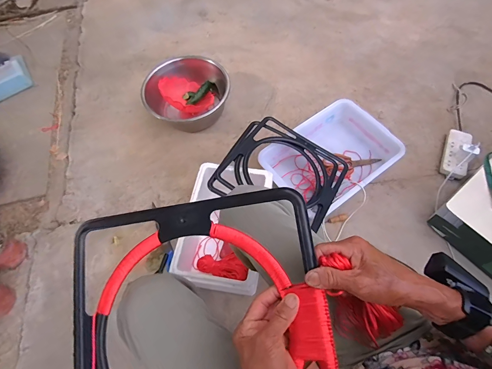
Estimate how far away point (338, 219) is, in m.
0.907
